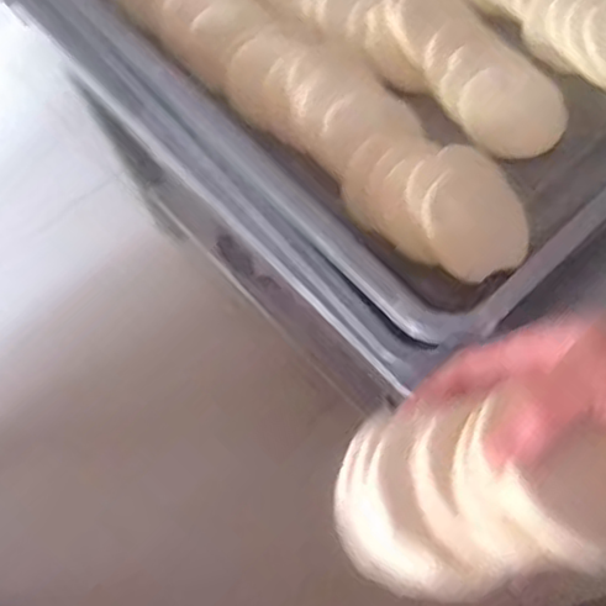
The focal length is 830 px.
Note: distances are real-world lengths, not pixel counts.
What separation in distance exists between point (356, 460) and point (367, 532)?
3.1cm

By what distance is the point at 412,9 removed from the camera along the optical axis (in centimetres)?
54.8

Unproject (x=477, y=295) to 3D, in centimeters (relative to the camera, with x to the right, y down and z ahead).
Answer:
(10.5, -0.4, 49.3)

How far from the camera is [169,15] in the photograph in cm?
60.5

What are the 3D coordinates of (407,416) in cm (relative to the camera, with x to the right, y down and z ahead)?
(4.7, 5.0, 37.4)

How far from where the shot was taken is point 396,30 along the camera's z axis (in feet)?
1.809

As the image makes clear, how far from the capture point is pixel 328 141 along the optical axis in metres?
0.524

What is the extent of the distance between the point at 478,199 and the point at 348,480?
20.9 centimetres

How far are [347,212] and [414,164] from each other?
53 millimetres

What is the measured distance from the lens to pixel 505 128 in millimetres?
529

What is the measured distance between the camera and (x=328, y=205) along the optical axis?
53.5 cm

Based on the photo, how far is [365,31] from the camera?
22.10 inches

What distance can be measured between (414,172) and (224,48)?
0.181 metres

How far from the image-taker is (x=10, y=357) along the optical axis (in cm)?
166.6

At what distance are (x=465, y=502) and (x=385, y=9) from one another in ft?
1.171

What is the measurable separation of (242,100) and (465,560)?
1.123 feet

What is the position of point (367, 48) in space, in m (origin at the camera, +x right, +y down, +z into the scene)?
(0.044, -0.176, 0.562)

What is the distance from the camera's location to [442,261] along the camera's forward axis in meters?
0.486
